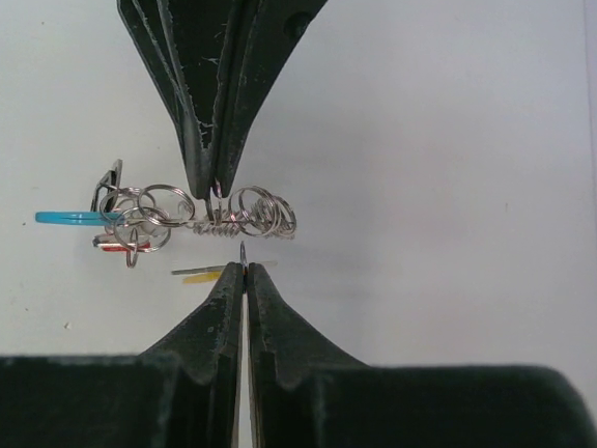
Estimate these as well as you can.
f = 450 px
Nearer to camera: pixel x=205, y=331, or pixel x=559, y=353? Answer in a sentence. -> Between pixel x=205, y=331 and pixel x=559, y=353, the one more in the foreground is pixel x=205, y=331.
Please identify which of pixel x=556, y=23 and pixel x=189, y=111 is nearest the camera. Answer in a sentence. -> Comparing how far pixel x=556, y=23 and pixel x=189, y=111 are from the camera, the nearer is pixel x=189, y=111.
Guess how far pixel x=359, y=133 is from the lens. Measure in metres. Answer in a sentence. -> Looking through the camera, pixel x=359, y=133 is about 0.432 m away.
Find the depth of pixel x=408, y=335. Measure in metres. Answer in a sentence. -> Pixel x=408, y=335 appears at a camera distance of 0.438 m.
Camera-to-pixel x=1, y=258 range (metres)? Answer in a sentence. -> The camera sees pixel x=1, y=258 at a depth of 0.269 m.
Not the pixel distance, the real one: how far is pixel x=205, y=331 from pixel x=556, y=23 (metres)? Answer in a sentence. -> A string stretched from pixel x=205, y=331 to pixel x=556, y=23 would measure 0.700 m.
